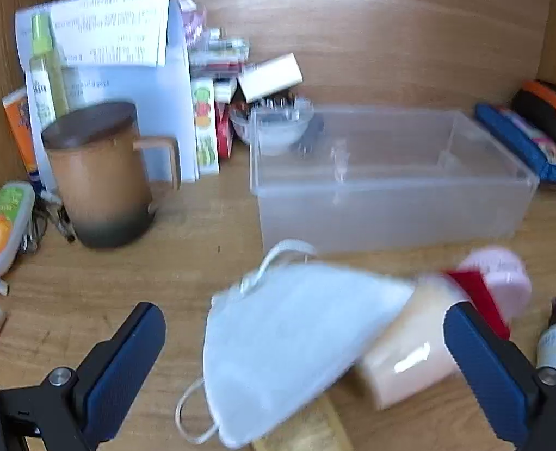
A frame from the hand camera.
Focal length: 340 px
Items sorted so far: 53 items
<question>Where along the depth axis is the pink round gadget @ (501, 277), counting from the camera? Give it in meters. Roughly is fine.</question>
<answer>0.17 meters</answer>
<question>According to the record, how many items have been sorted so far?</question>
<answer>A total of 53 items have been sorted so far.</answer>
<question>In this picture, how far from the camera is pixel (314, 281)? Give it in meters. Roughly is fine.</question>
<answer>0.18 meters</answer>
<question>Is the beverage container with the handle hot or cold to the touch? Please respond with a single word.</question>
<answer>Unknown</answer>
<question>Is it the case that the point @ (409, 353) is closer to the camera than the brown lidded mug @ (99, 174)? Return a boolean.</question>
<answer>True</answer>
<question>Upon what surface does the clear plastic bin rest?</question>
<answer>On the wooden tabletop</answer>
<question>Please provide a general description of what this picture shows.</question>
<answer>The picture shows a gripper positioned over a cluttered wooden surface, with a white face mask between its two dark fingers and a clear plastic bin, a brown lidded mug and various other items nearby.</answer>
